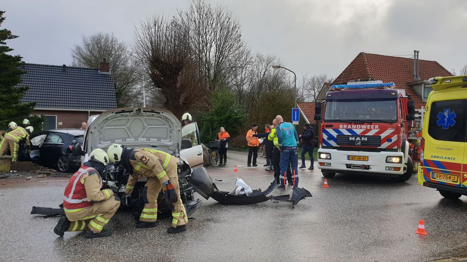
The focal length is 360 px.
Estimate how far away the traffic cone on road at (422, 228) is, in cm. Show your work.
Edge pixels: (421, 219), (421, 235)
Real size ~ 24.3 cm
Apparent size = 235 - 219 = 16 px
Depth = focal length * real size / apparent size = 360 * 24.3 / 16 = 546.8 cm
